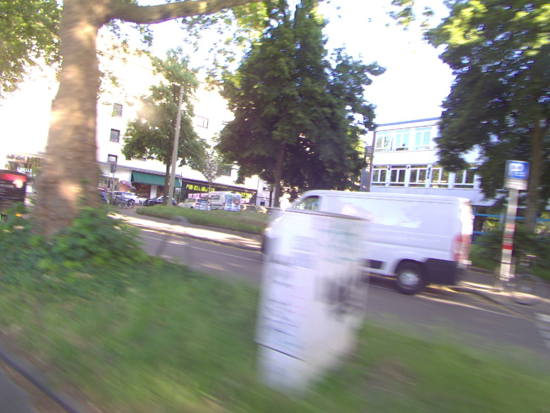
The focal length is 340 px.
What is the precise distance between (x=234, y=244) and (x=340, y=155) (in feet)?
23.0

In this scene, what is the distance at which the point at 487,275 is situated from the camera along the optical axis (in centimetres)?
1093

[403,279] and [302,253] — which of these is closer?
[302,253]

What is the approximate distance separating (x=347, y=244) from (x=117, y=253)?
151 inches

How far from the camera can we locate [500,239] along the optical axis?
487 inches

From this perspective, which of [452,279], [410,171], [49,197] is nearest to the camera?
[49,197]

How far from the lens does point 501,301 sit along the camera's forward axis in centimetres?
742

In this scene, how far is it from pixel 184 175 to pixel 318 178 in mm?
30548

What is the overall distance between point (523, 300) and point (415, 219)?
339 cm

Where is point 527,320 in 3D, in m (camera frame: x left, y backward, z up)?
(-4.79, -6.13, -2.07)

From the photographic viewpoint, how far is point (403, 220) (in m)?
7.44

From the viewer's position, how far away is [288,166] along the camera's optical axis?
21061mm

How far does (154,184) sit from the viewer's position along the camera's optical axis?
42.9m

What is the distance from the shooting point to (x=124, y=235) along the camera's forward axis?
6.46 metres

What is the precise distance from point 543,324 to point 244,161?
1592cm

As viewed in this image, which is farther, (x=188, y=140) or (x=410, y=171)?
(x=410, y=171)

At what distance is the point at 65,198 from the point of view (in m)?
5.30

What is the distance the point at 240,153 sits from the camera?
18.3 meters

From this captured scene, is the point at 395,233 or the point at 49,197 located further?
the point at 395,233

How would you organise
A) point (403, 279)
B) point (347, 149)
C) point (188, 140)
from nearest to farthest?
point (403, 279) < point (347, 149) < point (188, 140)

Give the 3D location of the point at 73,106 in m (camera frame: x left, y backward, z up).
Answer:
(3.10, -5.45, 1.48)

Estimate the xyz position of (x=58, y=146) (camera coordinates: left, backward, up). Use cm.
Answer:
(326, -534, 87)

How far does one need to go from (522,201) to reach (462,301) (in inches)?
449
